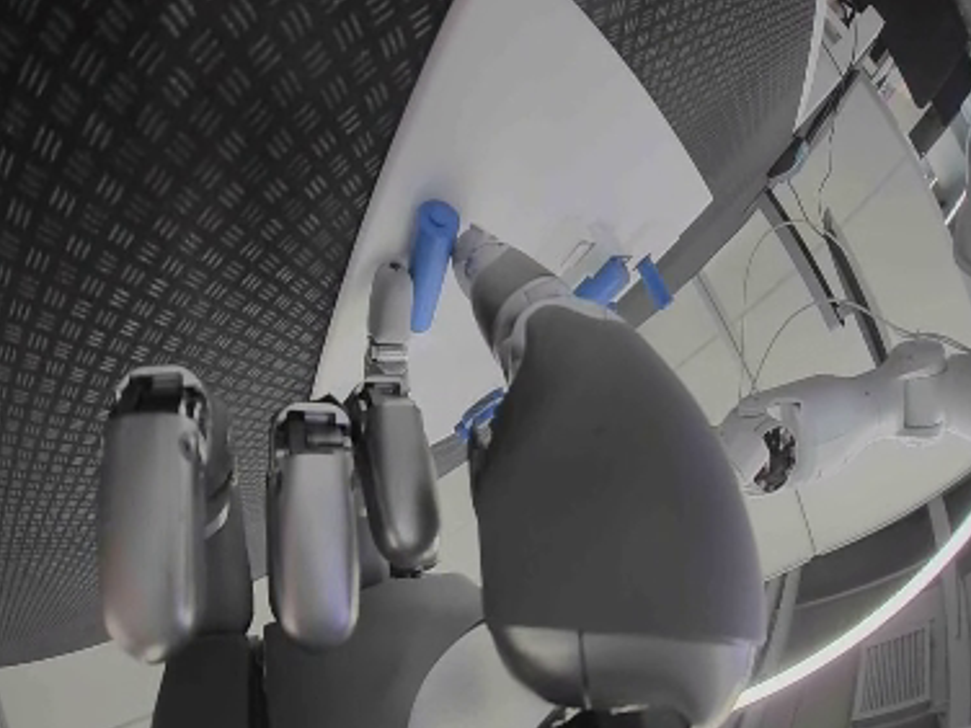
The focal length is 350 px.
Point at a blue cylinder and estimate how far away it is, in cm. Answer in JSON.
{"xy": [437, 228], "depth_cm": 10.9}
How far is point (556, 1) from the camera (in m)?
0.070
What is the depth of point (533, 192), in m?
0.134
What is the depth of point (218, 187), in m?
0.069
